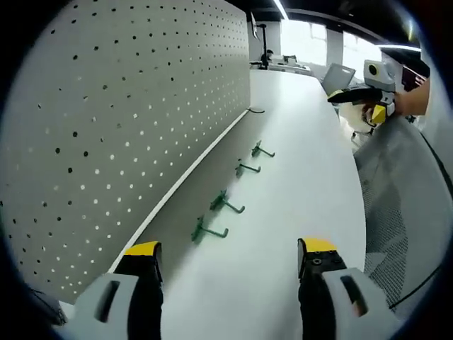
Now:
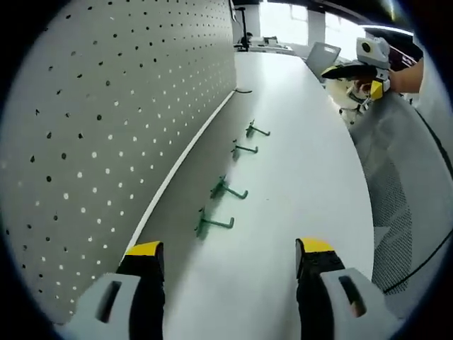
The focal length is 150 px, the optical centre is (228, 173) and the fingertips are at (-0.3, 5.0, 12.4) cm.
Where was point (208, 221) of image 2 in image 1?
[204, 229]
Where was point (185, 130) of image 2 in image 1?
[195, 145]
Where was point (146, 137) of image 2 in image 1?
[159, 147]
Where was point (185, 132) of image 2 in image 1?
[195, 147]
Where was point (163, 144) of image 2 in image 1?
[174, 156]
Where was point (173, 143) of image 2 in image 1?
[183, 156]
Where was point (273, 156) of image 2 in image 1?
[276, 175]
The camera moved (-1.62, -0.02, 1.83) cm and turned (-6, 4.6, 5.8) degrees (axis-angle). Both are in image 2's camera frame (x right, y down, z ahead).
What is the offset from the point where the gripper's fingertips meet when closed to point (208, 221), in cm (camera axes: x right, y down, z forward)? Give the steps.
Same point in image 1: (204, 229)
Lens distortion: too large to triangulate
Depth: about 18.7 cm
Right of the camera: about -2.6 cm
Down from the camera: about 6.3 cm
From the fingertips = (right, down, depth) - fingertips = (-2.6, 6.3, 18.7) - (-0.3, 5.0, 12.4) = (-2.3, 1.3, 6.3) cm
Between the fingers? no
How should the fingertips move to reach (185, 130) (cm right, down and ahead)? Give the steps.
Same point in image 1: (195, 145)
Lens distortion: small
Without the rotation = (195, 145) rotated by (6, -4.6, -5.8) degrees = (178, 132)
Disparity in x = 178 - 185 = -7 px, too small to triangulate
Depth: about 25.5 cm
Right of the camera: about -7.6 cm
Down from the camera: about -7.6 cm
From the fingertips = (right, down, depth) - fingertips = (-7.6, -7.6, 25.5) - (-0.3, 5.0, 12.4) = (-7.3, -12.6, 13.1) cm
Between the fingers? no
